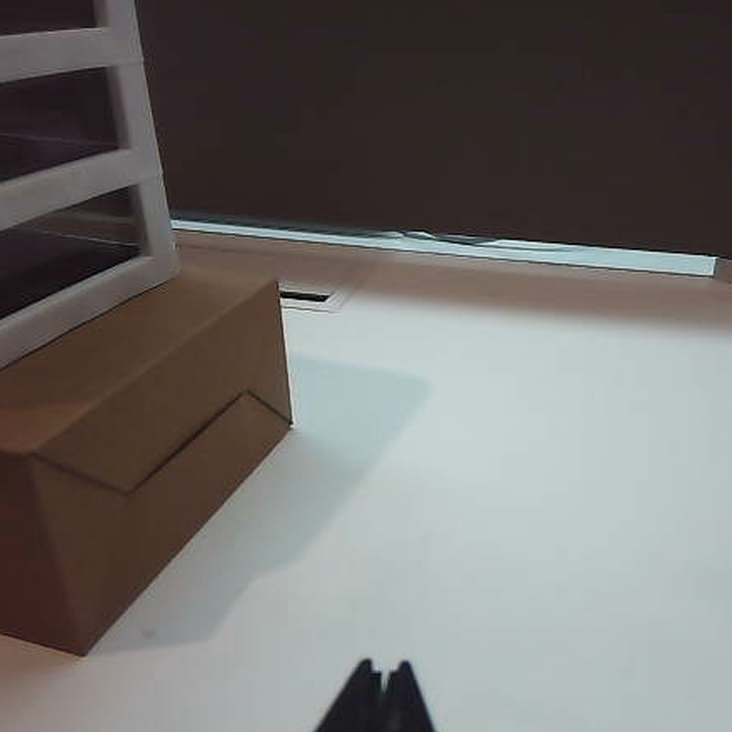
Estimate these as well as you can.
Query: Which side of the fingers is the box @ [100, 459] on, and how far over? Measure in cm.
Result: Left by 12.3 centimetres.
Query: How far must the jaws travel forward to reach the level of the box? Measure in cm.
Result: 15.8 centimetres.
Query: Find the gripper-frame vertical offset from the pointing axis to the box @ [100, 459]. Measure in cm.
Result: Down by 8.1 centimetres.
